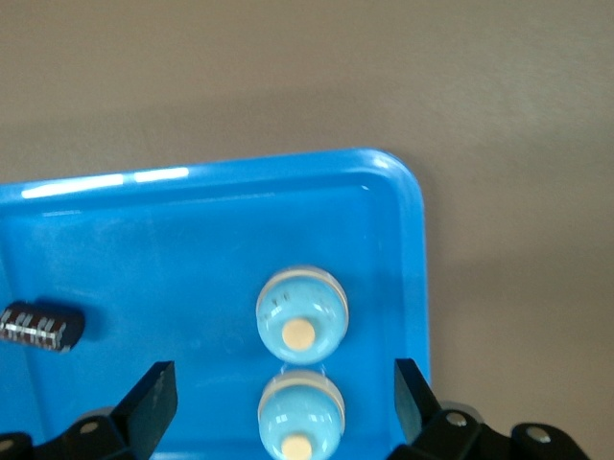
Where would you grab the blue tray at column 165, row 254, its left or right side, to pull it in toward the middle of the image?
Right.
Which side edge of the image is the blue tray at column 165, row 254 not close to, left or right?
Right.
